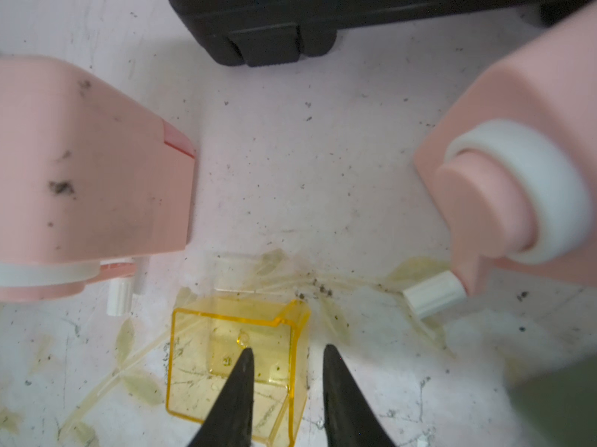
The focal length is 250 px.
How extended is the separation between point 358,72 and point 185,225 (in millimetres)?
122

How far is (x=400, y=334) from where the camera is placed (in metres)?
0.125

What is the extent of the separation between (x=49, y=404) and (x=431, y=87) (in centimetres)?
28.6

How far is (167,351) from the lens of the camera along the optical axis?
14.3cm

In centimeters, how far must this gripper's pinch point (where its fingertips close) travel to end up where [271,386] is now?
4.9

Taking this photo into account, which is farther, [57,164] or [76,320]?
[76,320]

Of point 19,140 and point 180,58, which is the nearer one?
point 19,140

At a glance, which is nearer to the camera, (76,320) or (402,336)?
(402,336)

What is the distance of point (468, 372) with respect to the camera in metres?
0.119

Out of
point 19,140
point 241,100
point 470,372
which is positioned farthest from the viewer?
point 241,100

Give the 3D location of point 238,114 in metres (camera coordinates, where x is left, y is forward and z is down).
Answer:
(0.036, 0.144, -0.059)

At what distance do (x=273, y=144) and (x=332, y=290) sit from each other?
0.081m

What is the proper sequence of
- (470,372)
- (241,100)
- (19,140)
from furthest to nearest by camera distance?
(241,100)
(470,372)
(19,140)

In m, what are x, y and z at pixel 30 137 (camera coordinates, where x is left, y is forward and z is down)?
(0.081, 0.071, -0.024)

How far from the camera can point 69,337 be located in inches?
6.09

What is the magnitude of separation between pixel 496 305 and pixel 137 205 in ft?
0.534

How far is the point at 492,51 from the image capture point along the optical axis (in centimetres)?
12.4

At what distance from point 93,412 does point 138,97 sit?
18.6 centimetres

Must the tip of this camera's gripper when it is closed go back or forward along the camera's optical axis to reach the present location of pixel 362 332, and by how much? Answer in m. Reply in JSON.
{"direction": "forward", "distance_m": 0.031}

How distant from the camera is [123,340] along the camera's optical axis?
14.8 cm

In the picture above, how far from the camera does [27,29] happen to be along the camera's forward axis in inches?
6.86

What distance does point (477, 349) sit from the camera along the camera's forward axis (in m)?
0.119

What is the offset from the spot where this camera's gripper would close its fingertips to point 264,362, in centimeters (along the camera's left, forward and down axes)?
(1.4, 3.8, 2.0)

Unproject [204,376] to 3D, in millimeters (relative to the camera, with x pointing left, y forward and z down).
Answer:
(53, 139, 80)

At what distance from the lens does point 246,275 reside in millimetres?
138

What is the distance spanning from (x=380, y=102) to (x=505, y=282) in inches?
3.89

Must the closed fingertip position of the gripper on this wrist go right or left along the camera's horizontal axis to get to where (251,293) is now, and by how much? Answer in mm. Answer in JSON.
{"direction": "left", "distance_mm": 22}
